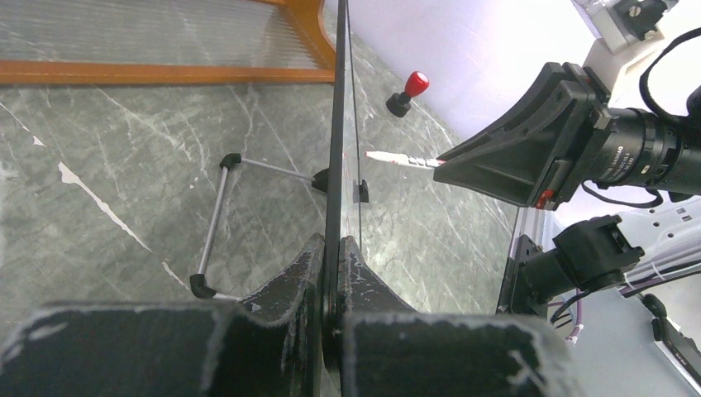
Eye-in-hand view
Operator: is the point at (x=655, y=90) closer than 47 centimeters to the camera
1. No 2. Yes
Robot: 1.
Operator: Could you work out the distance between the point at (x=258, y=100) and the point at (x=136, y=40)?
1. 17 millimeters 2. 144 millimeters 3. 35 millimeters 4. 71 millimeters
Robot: 2.
